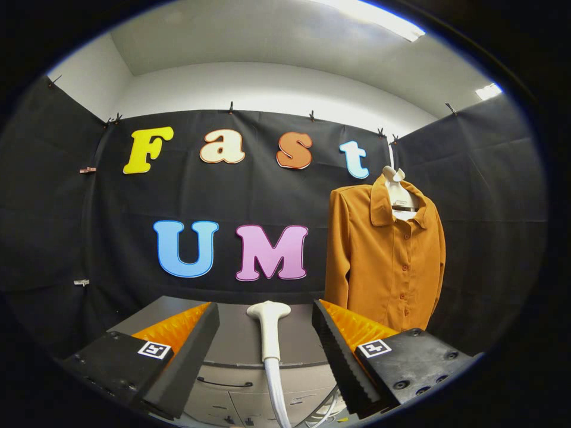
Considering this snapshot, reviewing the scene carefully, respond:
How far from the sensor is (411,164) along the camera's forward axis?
3.736ft

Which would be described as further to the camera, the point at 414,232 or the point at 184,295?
the point at 184,295

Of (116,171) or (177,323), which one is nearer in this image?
(177,323)

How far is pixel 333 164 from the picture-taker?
1.089 metres

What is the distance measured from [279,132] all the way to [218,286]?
997 mm

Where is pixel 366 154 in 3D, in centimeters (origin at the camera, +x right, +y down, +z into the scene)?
(55.3, -46.5, 119.0)

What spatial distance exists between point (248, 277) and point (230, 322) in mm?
485

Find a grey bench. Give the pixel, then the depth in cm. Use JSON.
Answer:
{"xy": [239, 339], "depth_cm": 32.3}

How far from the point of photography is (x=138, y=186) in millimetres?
779

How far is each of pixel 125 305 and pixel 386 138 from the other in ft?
7.151

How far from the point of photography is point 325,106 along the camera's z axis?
1170 mm

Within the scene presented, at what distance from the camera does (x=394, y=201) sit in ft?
1.611

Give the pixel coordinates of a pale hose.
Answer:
[277, 397]

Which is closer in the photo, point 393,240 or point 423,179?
point 393,240

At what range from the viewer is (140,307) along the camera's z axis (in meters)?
0.700

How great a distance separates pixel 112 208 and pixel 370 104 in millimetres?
2033

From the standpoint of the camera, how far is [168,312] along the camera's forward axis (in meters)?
0.390

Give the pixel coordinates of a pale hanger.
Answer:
(398, 191)

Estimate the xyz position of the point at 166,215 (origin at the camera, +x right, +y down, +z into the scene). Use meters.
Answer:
(-0.564, 0.003, 0.810)

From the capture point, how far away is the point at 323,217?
1025mm

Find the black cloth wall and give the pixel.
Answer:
[60,238]

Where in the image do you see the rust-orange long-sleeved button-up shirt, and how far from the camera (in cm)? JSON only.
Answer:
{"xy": [388, 261], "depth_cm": 44.0}
